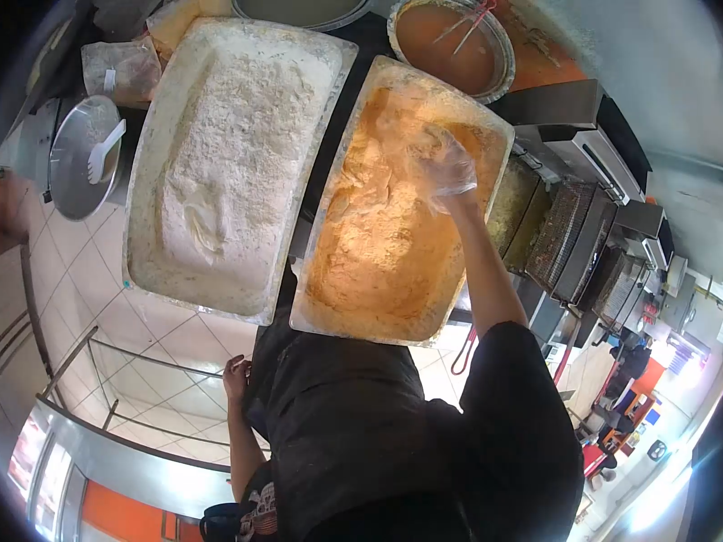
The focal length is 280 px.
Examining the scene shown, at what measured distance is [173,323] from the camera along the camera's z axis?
4.185 ft

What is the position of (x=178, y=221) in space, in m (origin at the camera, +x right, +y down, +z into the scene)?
(-0.362, -0.100, 0.457)

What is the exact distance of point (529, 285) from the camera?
82.5 centimetres

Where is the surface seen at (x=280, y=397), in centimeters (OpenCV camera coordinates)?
(-14.2, 21.7, 43.0)

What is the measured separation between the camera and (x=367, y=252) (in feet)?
2.004

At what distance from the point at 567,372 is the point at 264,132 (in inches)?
140.50

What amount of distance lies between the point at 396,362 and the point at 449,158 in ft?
1.255

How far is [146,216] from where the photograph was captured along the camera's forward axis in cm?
40.8

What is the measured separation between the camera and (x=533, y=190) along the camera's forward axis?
70.8cm

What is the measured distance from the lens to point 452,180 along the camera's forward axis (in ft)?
1.346

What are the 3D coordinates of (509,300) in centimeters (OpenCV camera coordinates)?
(22.9, 4.5, 38.5)

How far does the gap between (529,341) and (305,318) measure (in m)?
0.384

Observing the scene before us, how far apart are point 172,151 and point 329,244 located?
0.392m

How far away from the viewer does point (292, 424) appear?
0.350m

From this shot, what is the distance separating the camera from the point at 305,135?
0.496m

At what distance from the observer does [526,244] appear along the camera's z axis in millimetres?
785

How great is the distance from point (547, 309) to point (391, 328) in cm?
63.1

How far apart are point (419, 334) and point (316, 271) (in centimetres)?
26.6
